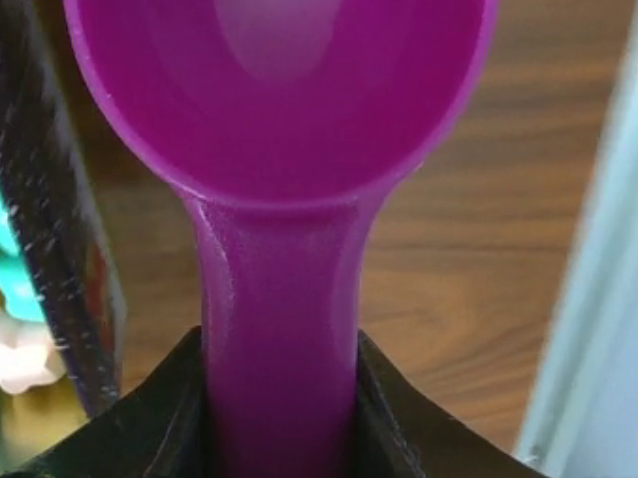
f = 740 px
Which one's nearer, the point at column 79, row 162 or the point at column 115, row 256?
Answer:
The point at column 79, row 162.
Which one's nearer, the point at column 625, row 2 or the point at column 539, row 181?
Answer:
The point at column 625, row 2.
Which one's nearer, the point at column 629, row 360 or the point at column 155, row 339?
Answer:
The point at column 155, row 339.
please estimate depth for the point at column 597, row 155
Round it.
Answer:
20cm.
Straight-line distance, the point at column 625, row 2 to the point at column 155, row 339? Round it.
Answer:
15cm.
